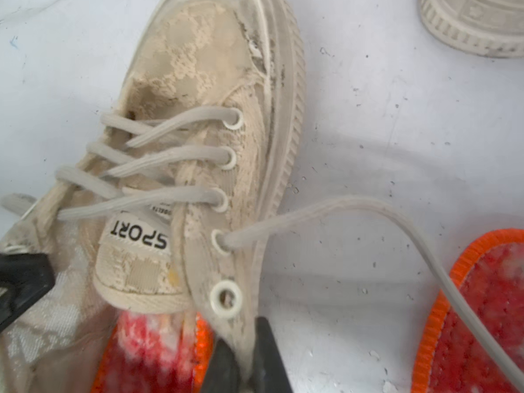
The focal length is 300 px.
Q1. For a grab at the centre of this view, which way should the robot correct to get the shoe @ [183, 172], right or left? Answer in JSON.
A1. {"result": "left"}

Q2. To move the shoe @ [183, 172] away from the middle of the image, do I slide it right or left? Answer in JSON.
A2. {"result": "left"}

